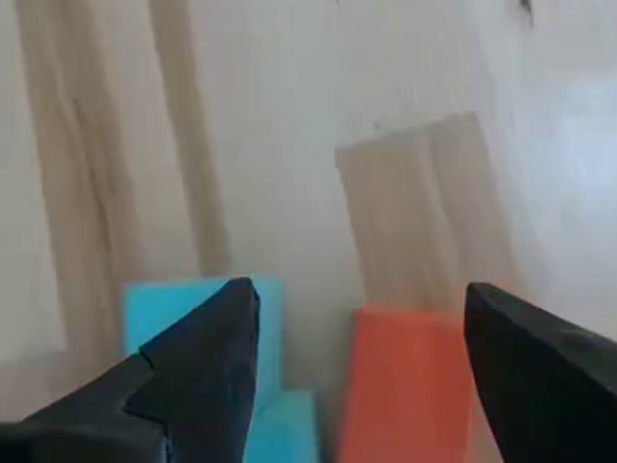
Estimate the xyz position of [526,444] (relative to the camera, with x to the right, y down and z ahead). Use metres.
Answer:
(0.031, 0.030, 0.081)

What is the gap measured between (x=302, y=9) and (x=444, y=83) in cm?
4.4

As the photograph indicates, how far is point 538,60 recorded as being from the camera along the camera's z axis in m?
0.140

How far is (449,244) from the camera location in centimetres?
14.3

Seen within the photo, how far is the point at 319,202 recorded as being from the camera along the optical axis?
151 mm

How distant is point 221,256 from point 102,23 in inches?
3.16

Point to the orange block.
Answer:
(400, 397)

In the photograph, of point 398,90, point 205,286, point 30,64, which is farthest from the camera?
point 30,64

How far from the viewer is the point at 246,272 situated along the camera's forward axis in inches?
6.09

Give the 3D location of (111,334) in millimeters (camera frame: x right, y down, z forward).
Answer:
(-56, 29, 162)

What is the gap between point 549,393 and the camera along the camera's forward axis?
0.243 ft

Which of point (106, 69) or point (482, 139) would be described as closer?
point (482, 139)

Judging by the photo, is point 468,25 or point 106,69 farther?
point 106,69

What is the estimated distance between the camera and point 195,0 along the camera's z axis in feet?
0.531

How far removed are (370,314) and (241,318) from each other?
50mm

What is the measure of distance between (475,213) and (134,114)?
0.100 metres

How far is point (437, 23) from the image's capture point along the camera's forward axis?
0.146 meters

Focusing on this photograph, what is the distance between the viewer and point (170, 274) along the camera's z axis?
0.159 metres
